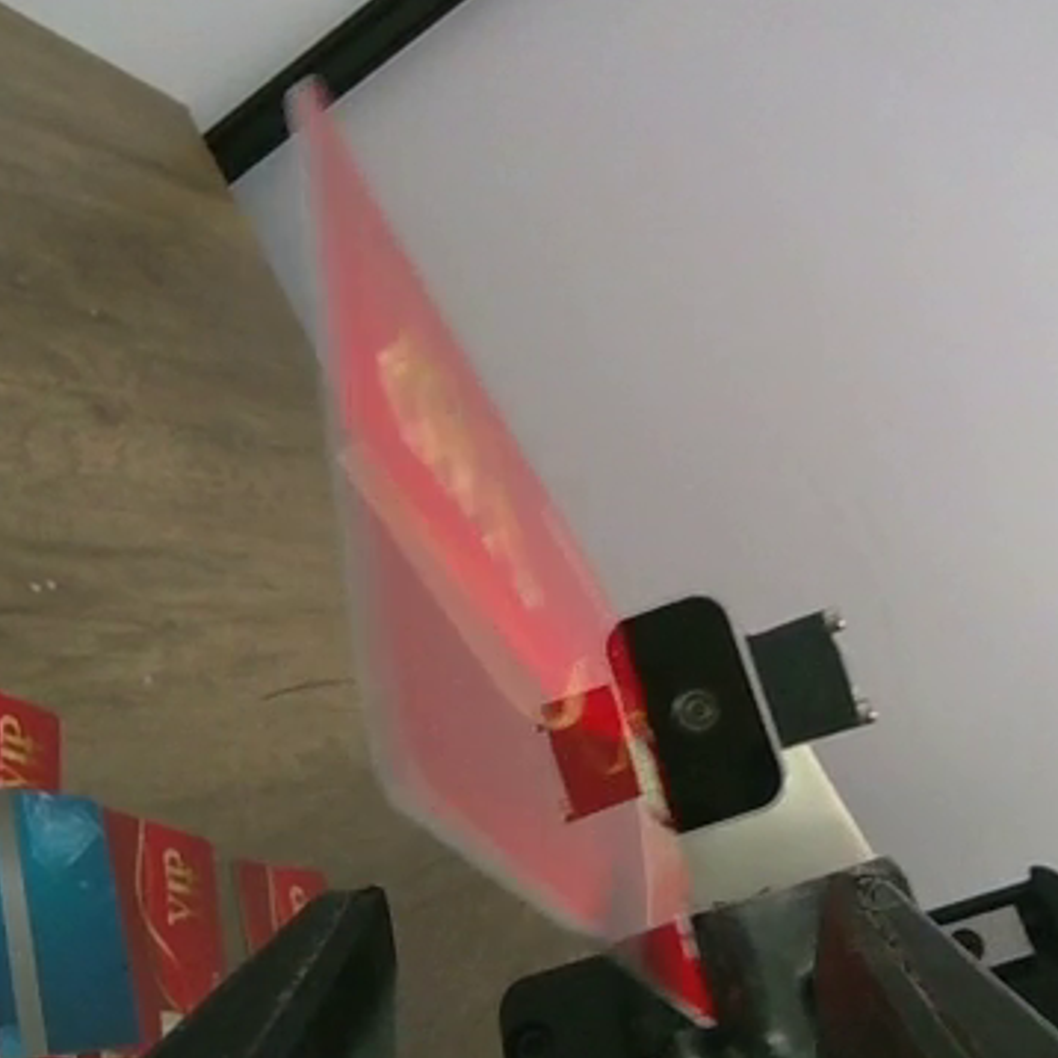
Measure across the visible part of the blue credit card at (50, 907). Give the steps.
Actual size ~ 8.4 cm
Edges: (36, 794), (69, 1055)
Apparent size = sqrt((69 - 36)**2 + (1055 - 794)**2) = 263 px
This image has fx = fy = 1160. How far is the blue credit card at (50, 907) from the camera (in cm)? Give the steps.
Distance from the camera = focal length * actual size / apparent size = 1160 * 8.4 / 263 = 37.0 cm
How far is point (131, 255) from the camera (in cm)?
64.0
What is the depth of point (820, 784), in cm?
21.8
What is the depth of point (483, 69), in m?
0.829
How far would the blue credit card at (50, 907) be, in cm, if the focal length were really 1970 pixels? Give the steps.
Distance from the camera = focal length * actual size / apparent size = 1970 * 8.4 / 263 = 62.9 cm
